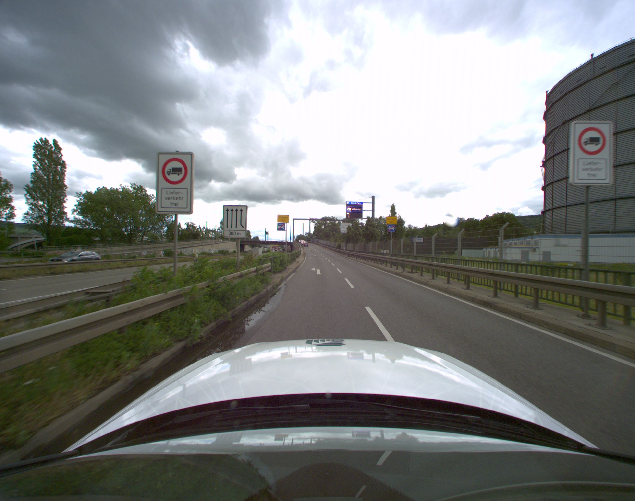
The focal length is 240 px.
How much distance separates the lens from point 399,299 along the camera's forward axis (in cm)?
721

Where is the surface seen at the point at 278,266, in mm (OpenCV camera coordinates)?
(-2754, 1076, 14972)

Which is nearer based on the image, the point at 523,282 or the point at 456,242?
the point at 523,282

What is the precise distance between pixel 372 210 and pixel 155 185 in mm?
31436

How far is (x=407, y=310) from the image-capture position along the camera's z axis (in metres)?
6.03

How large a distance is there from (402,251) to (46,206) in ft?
206

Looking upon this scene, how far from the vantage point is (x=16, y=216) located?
41869 mm

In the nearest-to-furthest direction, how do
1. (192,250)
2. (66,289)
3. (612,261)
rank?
(66,289) < (612,261) < (192,250)

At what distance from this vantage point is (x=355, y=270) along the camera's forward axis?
56.0 feet

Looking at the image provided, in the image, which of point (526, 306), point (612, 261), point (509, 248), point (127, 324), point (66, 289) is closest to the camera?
point (127, 324)

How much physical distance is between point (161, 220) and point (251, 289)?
68.6 m

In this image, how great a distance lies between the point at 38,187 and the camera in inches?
1608

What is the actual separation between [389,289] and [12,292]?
14400mm

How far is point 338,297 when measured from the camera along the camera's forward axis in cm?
758

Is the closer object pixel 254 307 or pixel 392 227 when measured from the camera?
pixel 254 307

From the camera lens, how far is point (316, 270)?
1731 cm

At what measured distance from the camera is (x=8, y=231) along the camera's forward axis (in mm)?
40514

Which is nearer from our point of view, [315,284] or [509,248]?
[509,248]

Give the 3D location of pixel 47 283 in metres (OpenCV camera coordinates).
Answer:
(-13.29, 1.66, 11.52)

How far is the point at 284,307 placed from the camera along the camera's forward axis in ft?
21.2

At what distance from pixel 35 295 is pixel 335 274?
12505mm

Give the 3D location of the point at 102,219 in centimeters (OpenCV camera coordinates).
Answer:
(-4648, -627, 5024)

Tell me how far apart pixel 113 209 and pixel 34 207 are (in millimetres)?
14944
